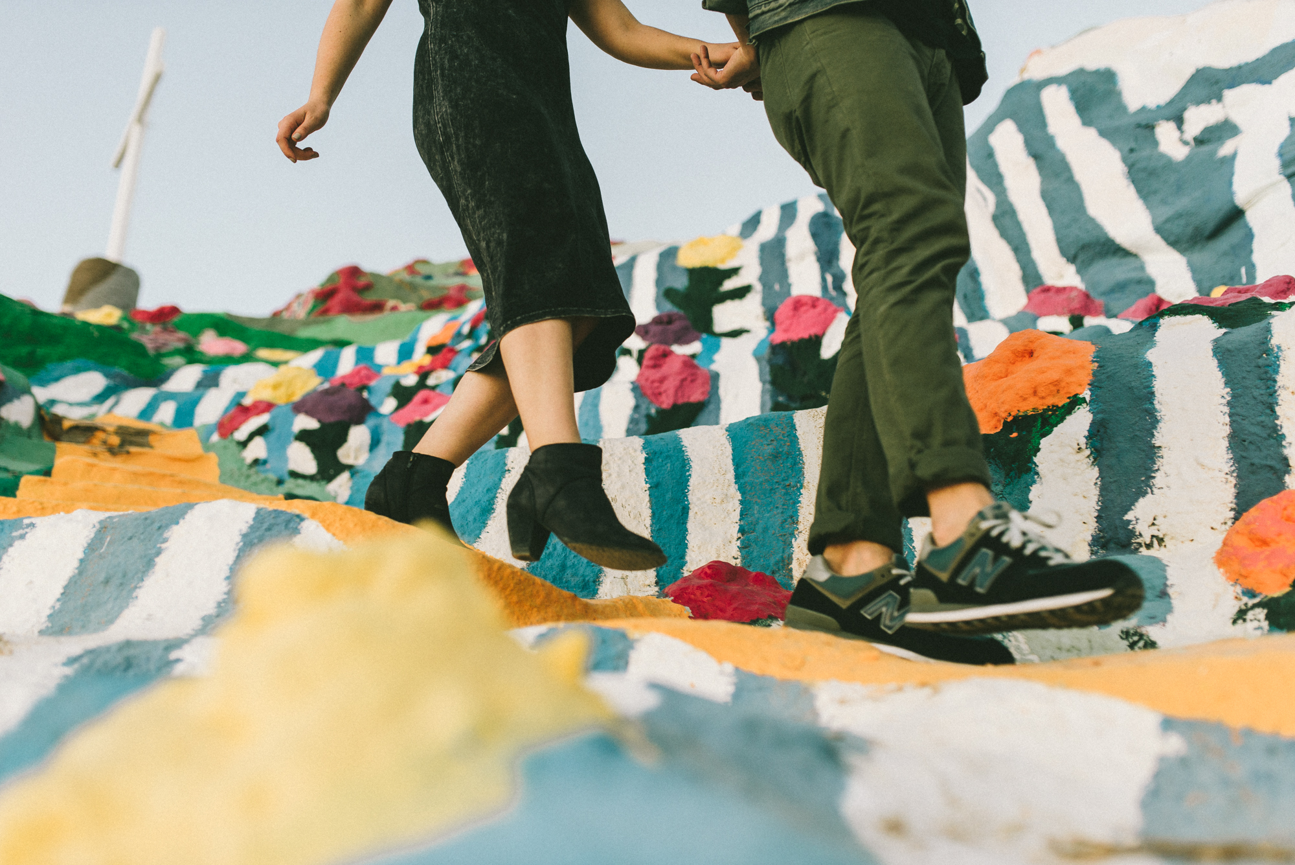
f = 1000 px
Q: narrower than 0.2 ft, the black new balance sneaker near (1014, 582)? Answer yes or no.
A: No
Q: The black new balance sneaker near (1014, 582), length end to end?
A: 0.8 ft
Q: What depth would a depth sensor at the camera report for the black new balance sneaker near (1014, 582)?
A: 3.6 ft
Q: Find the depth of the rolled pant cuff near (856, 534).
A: 4.5 ft
